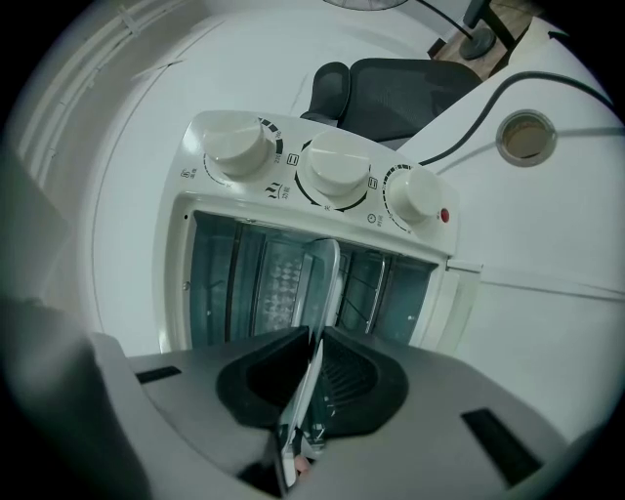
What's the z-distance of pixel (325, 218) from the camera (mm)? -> roughly 89 millimetres
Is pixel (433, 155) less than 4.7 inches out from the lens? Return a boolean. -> false
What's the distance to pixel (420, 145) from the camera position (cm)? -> roughly 19.3 centimetres
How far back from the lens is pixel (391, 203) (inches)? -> roughly 3.7 inches
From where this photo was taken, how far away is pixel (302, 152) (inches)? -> roughly 3.3 inches
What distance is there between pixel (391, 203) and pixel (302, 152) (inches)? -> roughly 2.7 inches
